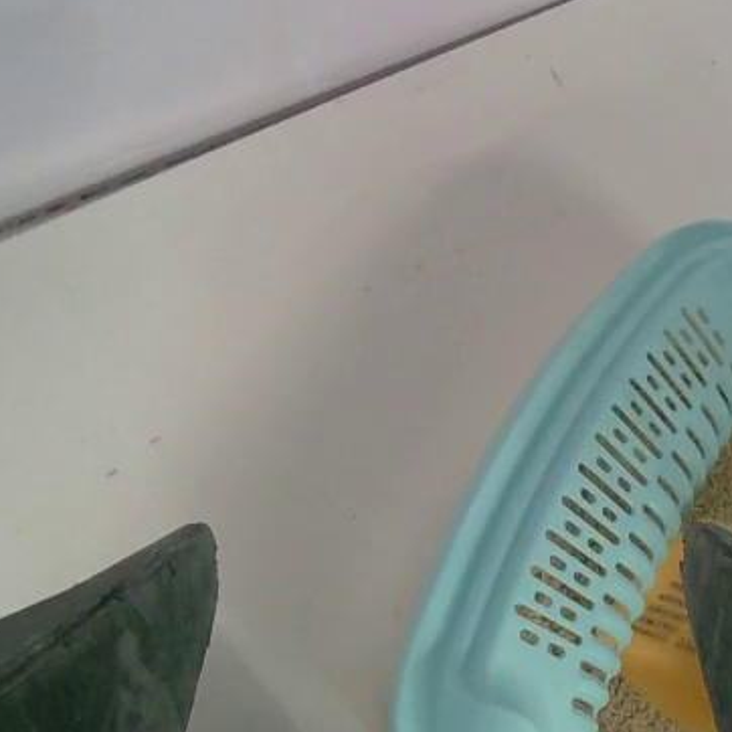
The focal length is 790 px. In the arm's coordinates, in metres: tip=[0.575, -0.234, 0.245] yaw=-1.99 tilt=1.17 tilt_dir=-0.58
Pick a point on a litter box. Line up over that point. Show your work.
Litter box: at (607, 447)
Spot straight below the gripper: (281, 612)
Error right in the image ≈ 0.107 m
Error up in the image ≈ 0.057 m
Image right, in the arm's axes = (cos(yaw), sin(yaw)) = (cos(-1.99), sin(-1.99)) = (-0.407, -0.913)
Image up, in the arm's axes = (-sin(yaw), cos(yaw)) = (0.913, -0.407)
Move = error right × image right + error up × image up = 0.107 × (-0.407, -0.913) + 0.057 × (0.913, -0.407) = (0.008, -0.121) m
New position = tip + move = (0.575, -0.234) + (0.008, -0.121) = (0.583, -0.355) m
Length of the move = √(0.008² + (-0.121)²) = 0.121 m
Lined up before moving (within 0.02 m)? 0.121 ≥ 0.02, so no
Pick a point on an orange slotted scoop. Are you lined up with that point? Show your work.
Orange slotted scoop: at (662, 660)
Spot straight below the gripper: (281, 612)
Error right in the image ≈ 0.166 m
Error up in the image ≈ -0.022 m
Image right, in the arm's axes = (cos(yaw), sin(yaw)) = (cos(-1.99), sin(-1.99)) = (-0.407, -0.913)
Image up, in the arm's axes = (-sin(yaw), cos(yaw)) = (0.913, -0.407)
Move = error right × image right + error up × image up = 0.166 × (-0.407, -0.913) + (-0.022) × (0.913, -0.407) = (-0.088, -0.143) m
New position = tip + move = (0.575, -0.234) + (-0.088, -0.143) = (0.487, -0.377) m
Length of the move = √((-0.088)² + (-0.143)²) = 0.168 m
Lined up (within 0.02 m)? 0.168 ≥ 0.02, so no
